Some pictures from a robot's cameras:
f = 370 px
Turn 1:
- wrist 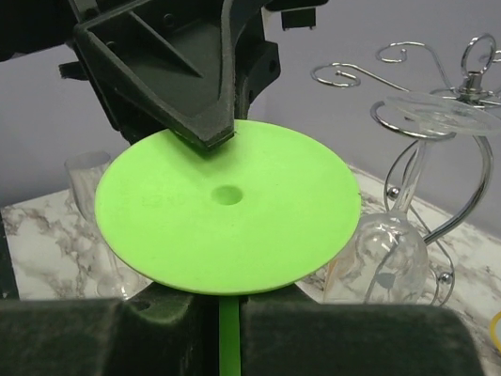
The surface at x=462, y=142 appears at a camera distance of 67.2 centimeters.
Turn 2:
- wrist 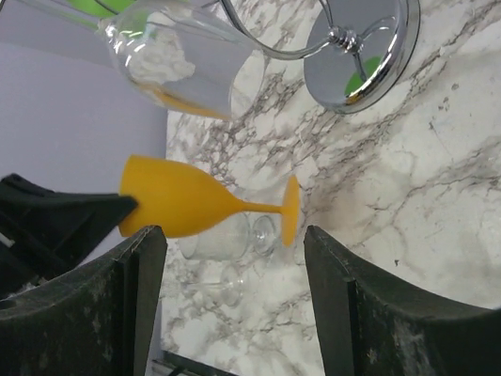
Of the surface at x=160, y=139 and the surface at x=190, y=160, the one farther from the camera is the surface at x=160, y=139.
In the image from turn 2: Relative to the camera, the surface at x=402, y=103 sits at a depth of 34.4 centimeters.
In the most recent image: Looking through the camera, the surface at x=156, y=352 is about 85.5 centimeters away.
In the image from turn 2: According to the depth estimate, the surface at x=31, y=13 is 80.3 centimeters from the camera.
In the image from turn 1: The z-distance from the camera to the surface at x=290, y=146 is 12.0 centimeters.
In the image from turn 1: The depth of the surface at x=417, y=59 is 69.2 centimeters.
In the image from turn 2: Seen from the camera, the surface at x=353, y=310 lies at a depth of 8.1 centimeters.
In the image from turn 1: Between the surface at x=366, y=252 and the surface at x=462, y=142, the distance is 52.2 centimeters.
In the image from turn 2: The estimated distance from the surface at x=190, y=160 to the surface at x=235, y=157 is 20.6 centimeters.
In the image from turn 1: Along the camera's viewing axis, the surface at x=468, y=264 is 59.5 centimeters out.
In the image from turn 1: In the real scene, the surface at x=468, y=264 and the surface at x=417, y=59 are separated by 38.1 centimeters, point to point.
